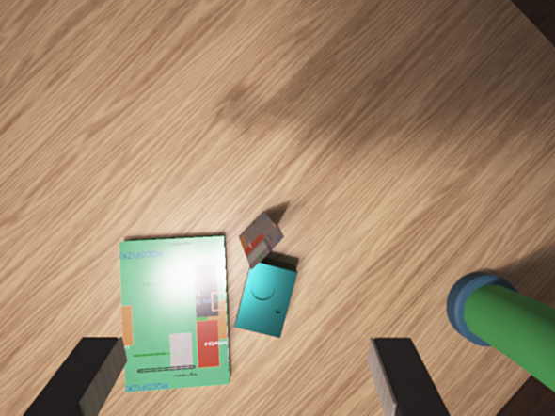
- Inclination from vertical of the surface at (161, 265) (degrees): 90
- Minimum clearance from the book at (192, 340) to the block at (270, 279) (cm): 1.0
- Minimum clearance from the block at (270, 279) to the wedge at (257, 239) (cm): 0.4
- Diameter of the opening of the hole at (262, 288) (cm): 2.7
